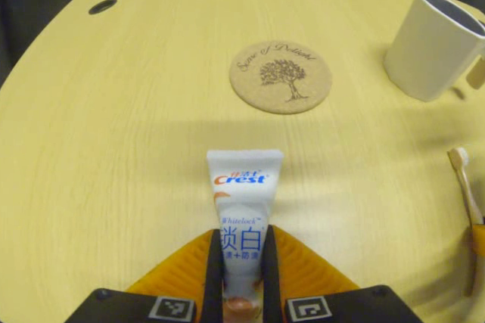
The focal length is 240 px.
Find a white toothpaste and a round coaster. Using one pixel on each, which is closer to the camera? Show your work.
White toothpaste: pixel (244, 226), depth ≈ 11.4 cm
Round coaster: pixel (278, 69), depth ≈ 21.4 cm
Depths: 11.4 < 21.4
Answer: white toothpaste
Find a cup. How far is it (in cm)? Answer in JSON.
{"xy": [422, 67], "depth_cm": 17.6}
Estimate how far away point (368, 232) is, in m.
0.14
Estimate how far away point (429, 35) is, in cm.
14.8
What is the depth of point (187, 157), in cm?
17.4
